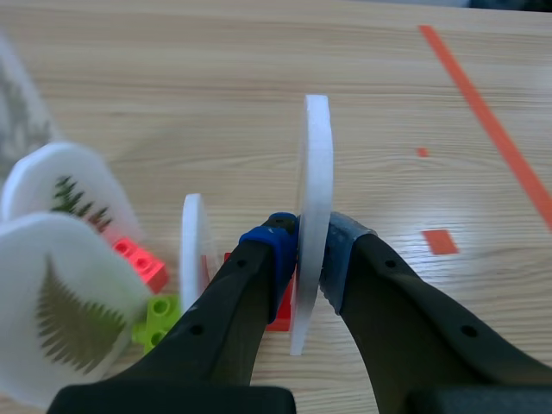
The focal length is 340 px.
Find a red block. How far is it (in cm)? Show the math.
Position in the image: (139, 260)
Opposite edges: (123, 238), (165, 284)
Span in pixels = √((165 - 123)² + (284 - 238)²) = 62 px
Real span ≈ 3.4 cm
Distance = focal length × real span / span in pixels = 340 × 3.4 / 62 = 18.6 cm
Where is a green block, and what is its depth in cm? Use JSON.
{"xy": [157, 318], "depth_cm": 16.0}
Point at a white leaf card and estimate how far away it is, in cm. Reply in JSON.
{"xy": [312, 172], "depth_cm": 10.7}
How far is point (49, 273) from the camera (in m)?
0.106
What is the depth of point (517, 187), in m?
0.274
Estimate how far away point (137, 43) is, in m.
0.351
